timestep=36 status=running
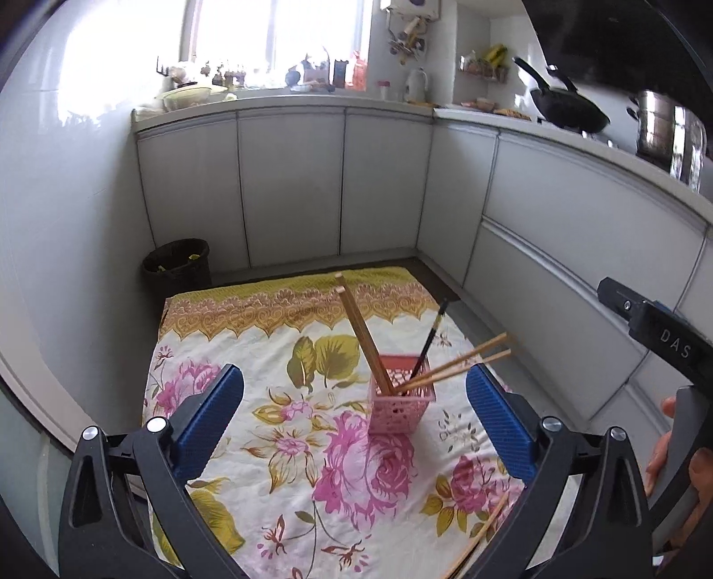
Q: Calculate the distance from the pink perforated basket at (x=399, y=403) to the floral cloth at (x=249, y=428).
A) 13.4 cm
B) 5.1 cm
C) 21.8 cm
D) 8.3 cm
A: C) 21.8 cm
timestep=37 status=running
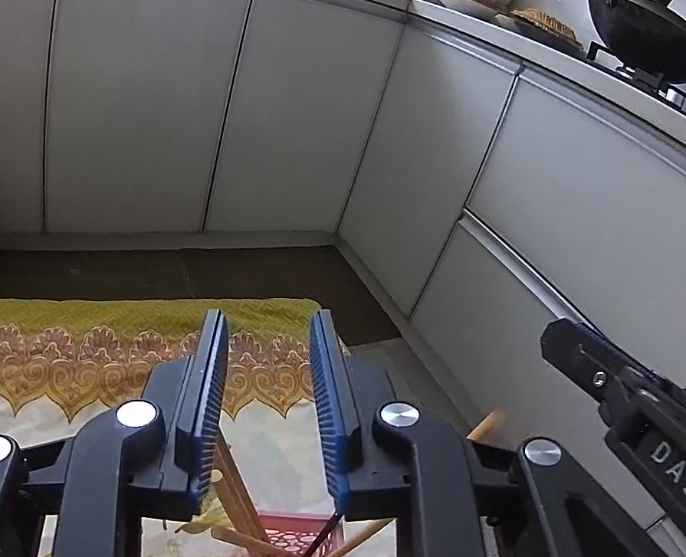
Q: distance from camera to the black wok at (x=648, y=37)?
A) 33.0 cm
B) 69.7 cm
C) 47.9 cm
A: B) 69.7 cm
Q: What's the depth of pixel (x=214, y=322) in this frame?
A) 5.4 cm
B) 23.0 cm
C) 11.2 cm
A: C) 11.2 cm
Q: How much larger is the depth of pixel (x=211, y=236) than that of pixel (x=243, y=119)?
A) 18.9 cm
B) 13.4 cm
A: A) 18.9 cm
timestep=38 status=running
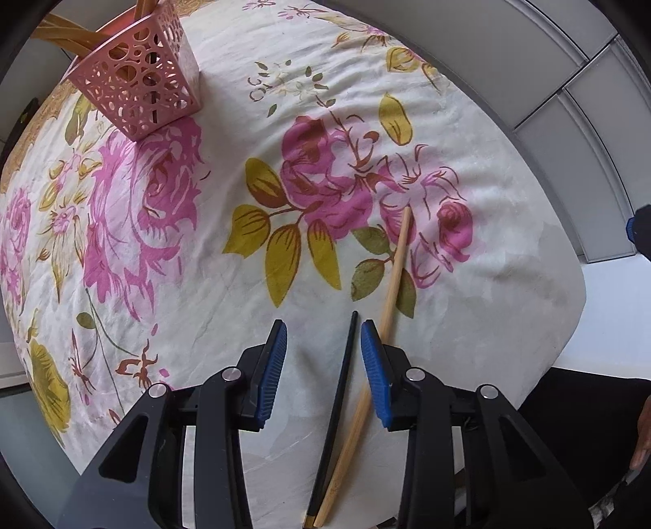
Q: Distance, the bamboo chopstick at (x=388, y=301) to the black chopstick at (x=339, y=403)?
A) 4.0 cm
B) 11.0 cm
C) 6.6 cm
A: C) 6.6 cm
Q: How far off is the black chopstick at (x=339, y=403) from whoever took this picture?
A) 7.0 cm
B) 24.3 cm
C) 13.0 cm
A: C) 13.0 cm
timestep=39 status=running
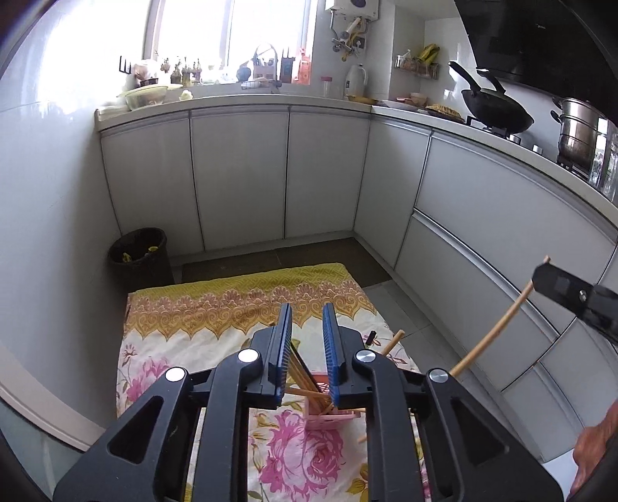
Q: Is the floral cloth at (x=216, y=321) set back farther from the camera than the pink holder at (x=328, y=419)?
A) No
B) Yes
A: B) Yes
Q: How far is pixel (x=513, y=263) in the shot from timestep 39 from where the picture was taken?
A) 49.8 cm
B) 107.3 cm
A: A) 49.8 cm
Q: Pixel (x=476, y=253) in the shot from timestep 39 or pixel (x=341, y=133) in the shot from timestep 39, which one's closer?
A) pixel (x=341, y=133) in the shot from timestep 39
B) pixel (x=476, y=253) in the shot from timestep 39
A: B) pixel (x=476, y=253) in the shot from timestep 39
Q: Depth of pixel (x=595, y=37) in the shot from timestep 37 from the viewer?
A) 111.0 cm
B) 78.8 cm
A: A) 111.0 cm
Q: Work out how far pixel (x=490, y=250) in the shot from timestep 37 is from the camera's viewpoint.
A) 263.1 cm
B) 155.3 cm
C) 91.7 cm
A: C) 91.7 cm
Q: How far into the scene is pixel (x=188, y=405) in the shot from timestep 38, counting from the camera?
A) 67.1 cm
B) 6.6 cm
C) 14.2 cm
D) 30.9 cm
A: B) 6.6 cm
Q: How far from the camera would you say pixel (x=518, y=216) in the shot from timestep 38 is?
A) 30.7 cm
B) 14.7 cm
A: B) 14.7 cm
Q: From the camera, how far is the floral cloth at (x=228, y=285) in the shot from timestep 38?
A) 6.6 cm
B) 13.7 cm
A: B) 13.7 cm
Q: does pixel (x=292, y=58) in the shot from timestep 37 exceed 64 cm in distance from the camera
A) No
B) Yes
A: B) Yes
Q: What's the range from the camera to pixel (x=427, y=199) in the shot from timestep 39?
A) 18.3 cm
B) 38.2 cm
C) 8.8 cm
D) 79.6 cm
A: D) 79.6 cm
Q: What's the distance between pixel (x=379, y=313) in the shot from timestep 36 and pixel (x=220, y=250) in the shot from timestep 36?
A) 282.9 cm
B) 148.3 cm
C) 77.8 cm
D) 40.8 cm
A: C) 77.8 cm
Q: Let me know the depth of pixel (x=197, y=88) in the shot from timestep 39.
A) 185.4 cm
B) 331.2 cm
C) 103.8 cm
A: C) 103.8 cm
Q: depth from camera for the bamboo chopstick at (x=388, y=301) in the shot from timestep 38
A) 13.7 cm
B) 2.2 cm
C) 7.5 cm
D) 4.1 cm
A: A) 13.7 cm
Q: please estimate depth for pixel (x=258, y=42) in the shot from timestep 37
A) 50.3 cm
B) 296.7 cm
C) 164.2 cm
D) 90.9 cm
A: D) 90.9 cm
